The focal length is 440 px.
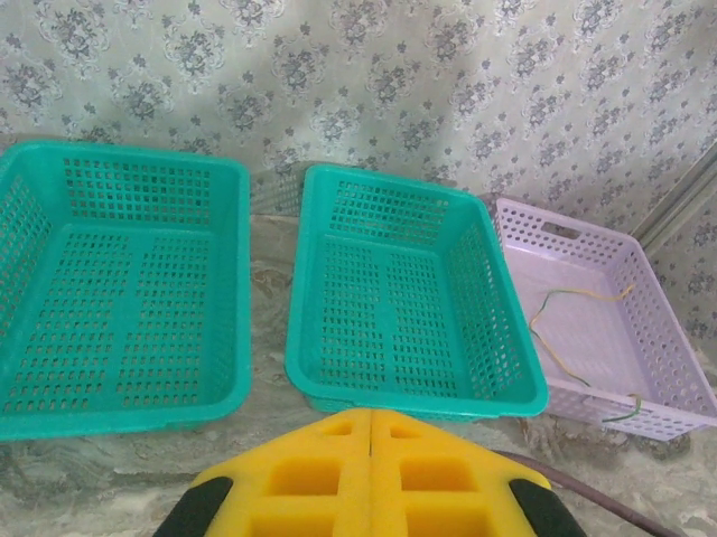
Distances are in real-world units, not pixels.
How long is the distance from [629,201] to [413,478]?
2.924 ft

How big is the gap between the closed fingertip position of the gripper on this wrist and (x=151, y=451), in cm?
39.7

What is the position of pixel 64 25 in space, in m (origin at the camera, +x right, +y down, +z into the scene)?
(-0.305, -0.249, 0.442)

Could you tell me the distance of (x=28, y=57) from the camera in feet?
1.50

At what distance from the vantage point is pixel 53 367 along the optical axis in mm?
433

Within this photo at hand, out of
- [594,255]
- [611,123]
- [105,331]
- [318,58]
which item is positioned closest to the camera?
[105,331]

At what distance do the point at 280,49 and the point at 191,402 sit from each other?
1.306 ft

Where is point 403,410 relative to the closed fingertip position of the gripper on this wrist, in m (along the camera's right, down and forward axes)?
(0.034, 0.089, 0.295)

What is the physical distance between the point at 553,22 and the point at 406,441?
609mm

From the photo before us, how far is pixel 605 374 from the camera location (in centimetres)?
61.1

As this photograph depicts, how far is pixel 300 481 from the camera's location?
73 millimetres

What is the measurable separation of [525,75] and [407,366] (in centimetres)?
41.2

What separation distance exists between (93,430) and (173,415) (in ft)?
0.17

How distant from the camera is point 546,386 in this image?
44.1cm

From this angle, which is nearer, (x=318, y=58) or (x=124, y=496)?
(x=124, y=496)

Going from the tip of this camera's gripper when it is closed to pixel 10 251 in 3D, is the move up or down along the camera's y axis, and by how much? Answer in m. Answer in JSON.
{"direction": "up", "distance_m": 0.054}

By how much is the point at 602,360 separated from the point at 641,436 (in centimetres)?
11.0

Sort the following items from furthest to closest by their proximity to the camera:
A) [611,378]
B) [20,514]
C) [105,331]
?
1. [611,378]
2. [105,331]
3. [20,514]

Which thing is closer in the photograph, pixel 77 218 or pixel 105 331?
pixel 105 331

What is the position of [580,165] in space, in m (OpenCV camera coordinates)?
(0.356, -0.171, 0.716)

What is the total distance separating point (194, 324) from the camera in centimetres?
50.5

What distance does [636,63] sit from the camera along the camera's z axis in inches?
23.44

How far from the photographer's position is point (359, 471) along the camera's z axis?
6.6 cm

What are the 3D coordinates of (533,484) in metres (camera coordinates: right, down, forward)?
(0.024, 0.031, 0.062)

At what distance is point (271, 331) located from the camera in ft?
1.74

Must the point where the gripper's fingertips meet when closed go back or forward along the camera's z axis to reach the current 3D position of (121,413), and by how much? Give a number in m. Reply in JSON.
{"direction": "forward", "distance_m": 0.230}

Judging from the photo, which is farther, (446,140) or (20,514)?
(446,140)
